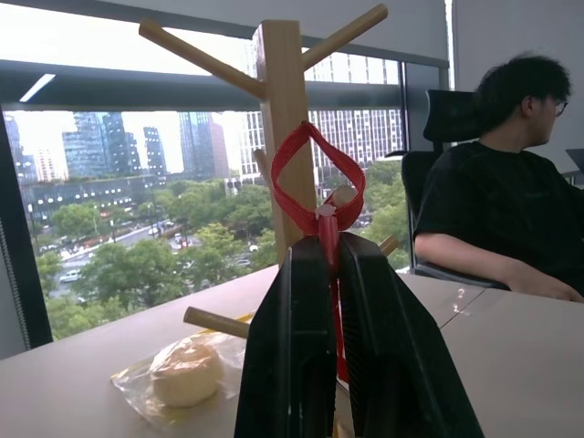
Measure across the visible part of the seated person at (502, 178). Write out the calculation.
Real size ~ 36.5 cm
Opposite edges: (426, 178), (564, 178)
Size in pixels = 564 - 426 = 138 px
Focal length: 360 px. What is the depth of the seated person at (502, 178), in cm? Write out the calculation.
Distance from the camera = focal length * real size / size in pixels = 360 * 36.5 / 138 = 95.2 cm
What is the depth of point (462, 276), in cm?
82.8
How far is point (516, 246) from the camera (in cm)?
86.9
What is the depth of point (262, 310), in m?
0.07
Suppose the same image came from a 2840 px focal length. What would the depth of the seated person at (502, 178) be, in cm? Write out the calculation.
Distance from the camera = focal length * real size / size in pixels = 2840 * 36.5 / 138 = 751.2 cm
